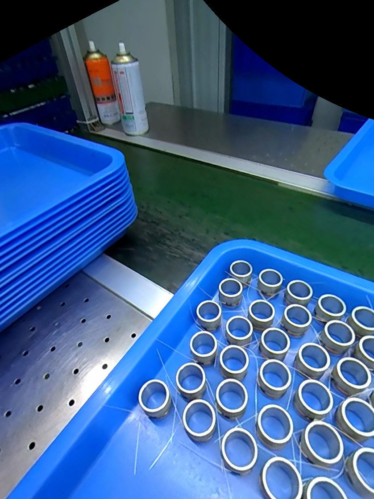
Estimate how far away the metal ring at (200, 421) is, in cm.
21.4
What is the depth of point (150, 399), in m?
0.217
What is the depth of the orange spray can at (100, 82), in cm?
74.4
